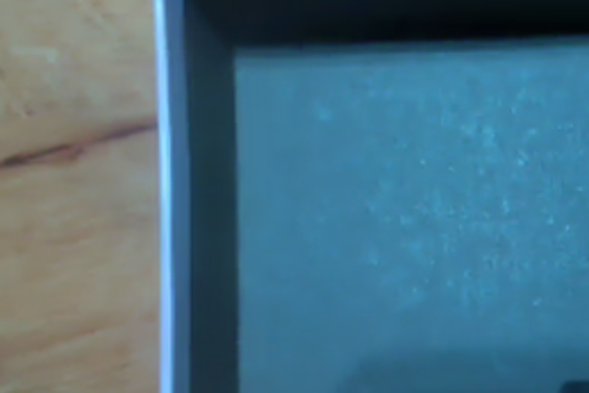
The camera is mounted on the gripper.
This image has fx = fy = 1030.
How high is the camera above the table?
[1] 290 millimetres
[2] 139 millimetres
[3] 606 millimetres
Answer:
1
